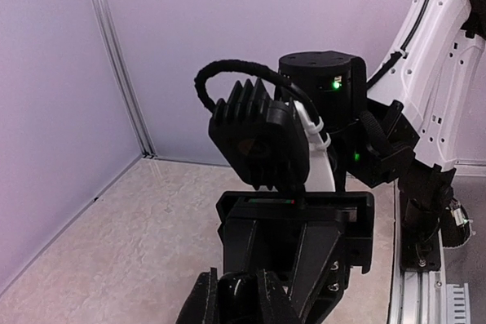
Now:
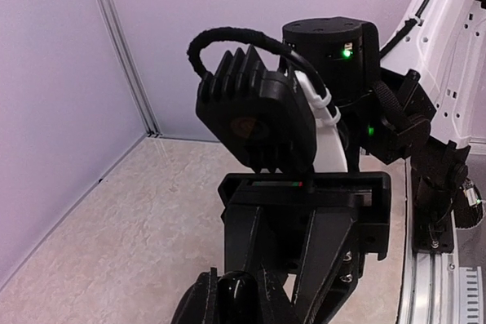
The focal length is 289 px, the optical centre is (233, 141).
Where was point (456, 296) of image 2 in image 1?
[443, 312]
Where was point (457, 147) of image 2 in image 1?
[442, 170]
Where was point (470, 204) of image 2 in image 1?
[458, 224]
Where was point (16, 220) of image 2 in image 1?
[12, 234]
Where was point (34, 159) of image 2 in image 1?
[32, 175]
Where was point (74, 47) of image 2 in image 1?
[74, 67]
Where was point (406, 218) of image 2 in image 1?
[394, 238]
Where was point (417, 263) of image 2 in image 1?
[405, 281]
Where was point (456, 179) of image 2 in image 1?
[441, 200]
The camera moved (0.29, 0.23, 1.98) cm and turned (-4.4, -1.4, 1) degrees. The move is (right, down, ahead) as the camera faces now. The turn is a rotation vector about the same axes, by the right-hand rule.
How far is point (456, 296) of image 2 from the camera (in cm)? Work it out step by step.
Match in image 1: (443, 312)
Lens distortion: too large to triangulate
Depth ≈ 26.8 cm
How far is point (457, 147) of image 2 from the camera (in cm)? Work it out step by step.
Match in image 1: (442, 170)
Lens distortion: too large to triangulate
Depth ≈ 29.8 cm
